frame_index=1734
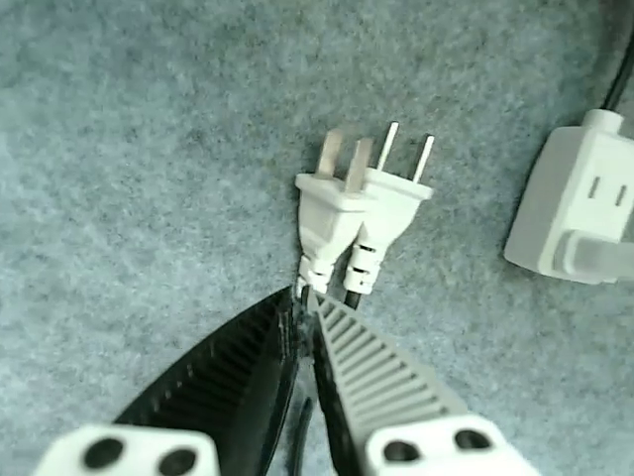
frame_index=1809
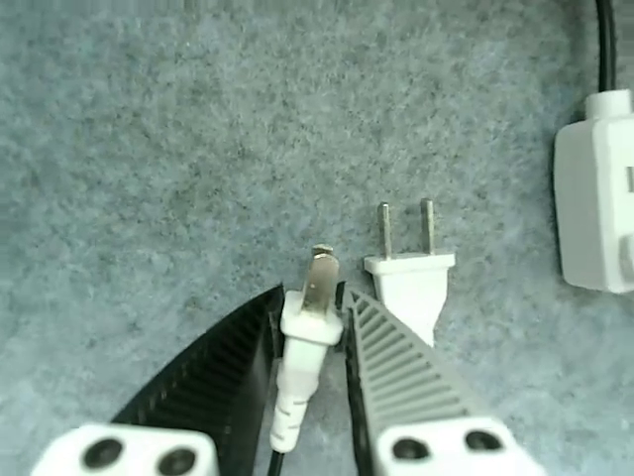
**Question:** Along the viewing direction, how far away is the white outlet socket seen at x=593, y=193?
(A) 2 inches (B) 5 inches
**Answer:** (B) 5 inches

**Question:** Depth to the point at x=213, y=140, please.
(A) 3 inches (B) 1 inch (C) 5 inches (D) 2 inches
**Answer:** (C) 5 inches

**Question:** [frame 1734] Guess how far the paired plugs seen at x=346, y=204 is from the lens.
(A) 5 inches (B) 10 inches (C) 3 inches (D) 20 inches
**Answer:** (A) 5 inches

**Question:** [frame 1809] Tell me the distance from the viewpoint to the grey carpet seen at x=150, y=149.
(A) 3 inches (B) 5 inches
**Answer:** (B) 5 inches

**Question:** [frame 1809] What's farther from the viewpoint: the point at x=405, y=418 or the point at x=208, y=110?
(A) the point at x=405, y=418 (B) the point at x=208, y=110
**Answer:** (B) the point at x=208, y=110

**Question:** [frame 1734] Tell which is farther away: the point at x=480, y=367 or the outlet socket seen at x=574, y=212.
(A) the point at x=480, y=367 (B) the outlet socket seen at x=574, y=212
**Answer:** (A) the point at x=480, y=367

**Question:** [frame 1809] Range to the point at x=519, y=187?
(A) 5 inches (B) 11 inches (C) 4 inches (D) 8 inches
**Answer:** (A) 5 inches

